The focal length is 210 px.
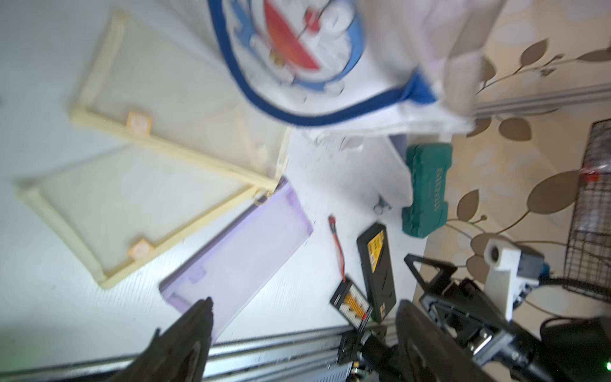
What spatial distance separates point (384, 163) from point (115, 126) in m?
0.49

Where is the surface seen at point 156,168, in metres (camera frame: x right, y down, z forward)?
(-0.177, -0.025, 0.256)

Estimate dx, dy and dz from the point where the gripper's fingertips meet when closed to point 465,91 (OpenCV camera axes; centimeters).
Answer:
(15.6, -13.9, 11.1)

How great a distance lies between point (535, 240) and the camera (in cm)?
59.6

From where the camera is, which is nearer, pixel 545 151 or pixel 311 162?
pixel 311 162

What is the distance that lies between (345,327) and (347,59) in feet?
1.74

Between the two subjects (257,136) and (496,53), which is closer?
(257,136)

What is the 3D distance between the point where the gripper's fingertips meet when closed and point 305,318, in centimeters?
38.5

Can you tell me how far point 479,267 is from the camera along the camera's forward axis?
0.67m

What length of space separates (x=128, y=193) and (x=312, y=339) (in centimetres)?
41.5

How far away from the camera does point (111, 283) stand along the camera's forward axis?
9.65 inches

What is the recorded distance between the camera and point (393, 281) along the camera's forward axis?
0.58m

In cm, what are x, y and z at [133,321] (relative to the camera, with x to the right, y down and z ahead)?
(-21.0, 15.1, 26.3)

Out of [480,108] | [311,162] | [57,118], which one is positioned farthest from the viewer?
[480,108]

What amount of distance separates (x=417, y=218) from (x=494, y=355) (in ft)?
1.17

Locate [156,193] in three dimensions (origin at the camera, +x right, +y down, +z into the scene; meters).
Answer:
(-0.179, 0.004, 0.259)

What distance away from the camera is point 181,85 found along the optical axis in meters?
0.26

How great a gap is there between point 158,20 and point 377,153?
44.2 cm

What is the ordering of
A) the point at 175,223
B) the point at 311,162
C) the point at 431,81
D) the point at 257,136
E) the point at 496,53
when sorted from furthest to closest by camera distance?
1. the point at 496,53
2. the point at 311,162
3. the point at 257,136
4. the point at 175,223
5. the point at 431,81

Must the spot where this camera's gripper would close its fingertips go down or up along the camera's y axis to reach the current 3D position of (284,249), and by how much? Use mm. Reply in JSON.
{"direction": "down", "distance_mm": 48}

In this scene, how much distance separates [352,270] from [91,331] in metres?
0.44

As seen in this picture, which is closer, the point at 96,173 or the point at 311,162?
the point at 96,173

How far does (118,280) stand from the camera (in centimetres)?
24.8

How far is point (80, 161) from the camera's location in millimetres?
219

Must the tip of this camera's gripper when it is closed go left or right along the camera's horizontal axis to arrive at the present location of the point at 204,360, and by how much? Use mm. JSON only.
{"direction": "left", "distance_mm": 41}

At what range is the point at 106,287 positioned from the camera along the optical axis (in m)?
0.24

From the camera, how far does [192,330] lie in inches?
3.10
